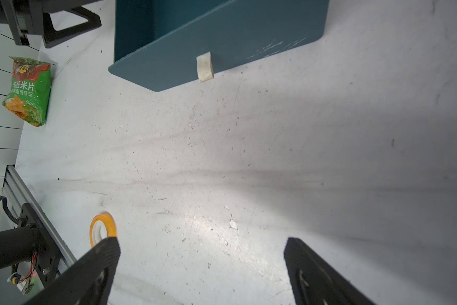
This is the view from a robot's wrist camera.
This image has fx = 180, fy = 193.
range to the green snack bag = 0.40 m
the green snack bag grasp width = 0.09 m
